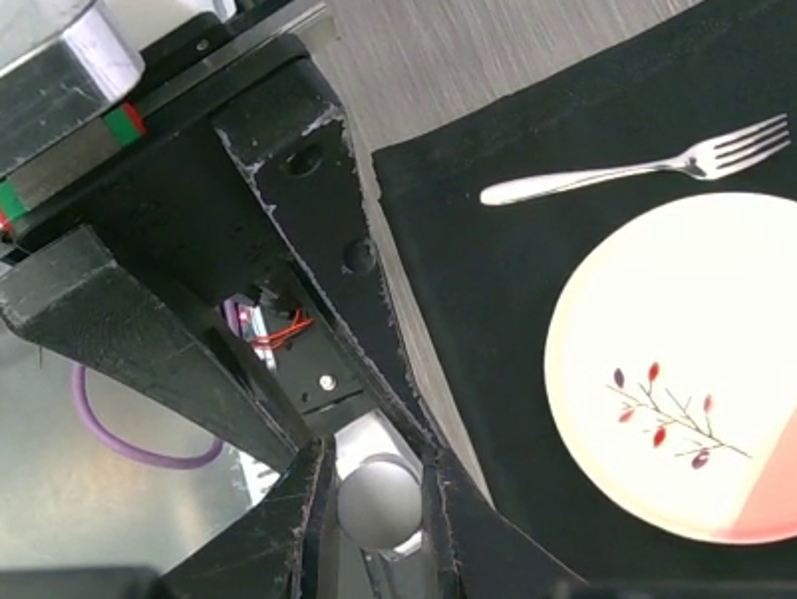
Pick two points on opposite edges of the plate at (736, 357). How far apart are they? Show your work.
Actual size ~ 20.7 cm
Edge pixels: (736, 194), (736, 542)
Size in pixels = 542 - 194 = 348 px
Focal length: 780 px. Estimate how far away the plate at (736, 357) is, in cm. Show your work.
Distance from the camera = focal length * actual size / size in pixels = 780 * 20.7 / 348 = 46.4 cm
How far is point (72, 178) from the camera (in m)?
0.13
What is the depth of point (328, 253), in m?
0.16
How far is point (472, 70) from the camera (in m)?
0.56
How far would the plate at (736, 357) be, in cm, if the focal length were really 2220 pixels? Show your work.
Distance from the camera = focal length * actual size / size in pixels = 2220 * 20.7 / 348 = 132.1 cm
